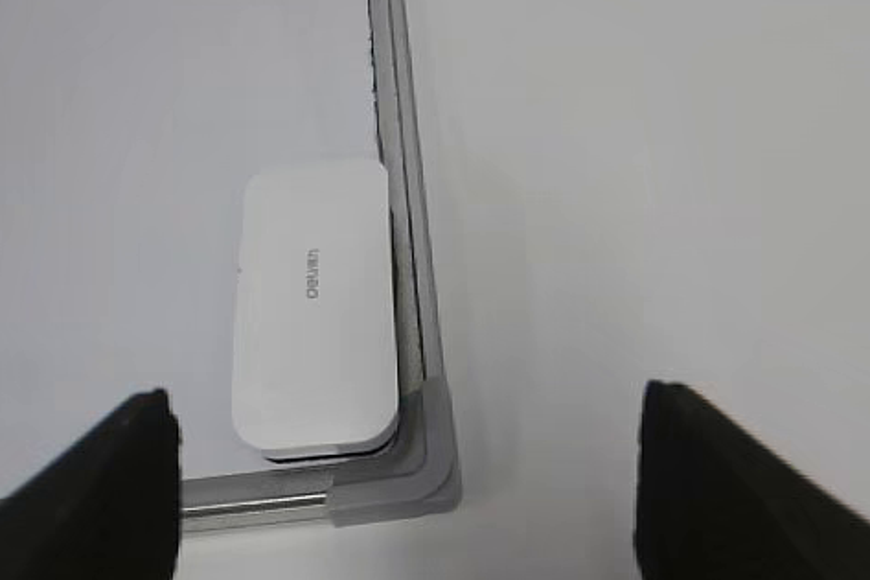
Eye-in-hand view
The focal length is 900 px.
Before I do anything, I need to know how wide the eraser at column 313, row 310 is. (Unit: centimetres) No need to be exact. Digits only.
6
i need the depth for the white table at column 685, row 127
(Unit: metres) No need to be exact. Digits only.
0.42
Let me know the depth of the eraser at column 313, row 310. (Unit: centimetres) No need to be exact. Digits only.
34
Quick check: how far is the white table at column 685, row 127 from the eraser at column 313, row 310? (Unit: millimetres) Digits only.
196
